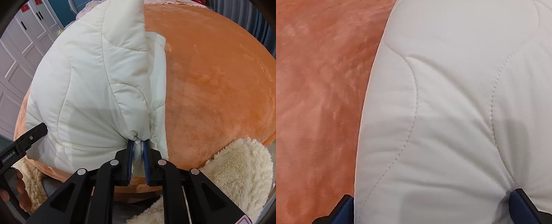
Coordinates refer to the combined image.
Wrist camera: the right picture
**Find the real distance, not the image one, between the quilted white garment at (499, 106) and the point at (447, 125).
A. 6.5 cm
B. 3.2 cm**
B

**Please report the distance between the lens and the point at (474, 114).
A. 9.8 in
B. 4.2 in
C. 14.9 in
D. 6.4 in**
B

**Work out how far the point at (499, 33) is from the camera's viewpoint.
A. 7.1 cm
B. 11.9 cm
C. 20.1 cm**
B

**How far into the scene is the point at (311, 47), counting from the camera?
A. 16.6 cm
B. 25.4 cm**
B

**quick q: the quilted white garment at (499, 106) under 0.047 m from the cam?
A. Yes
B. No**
B

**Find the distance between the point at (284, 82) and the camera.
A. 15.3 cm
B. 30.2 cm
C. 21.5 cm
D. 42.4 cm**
C

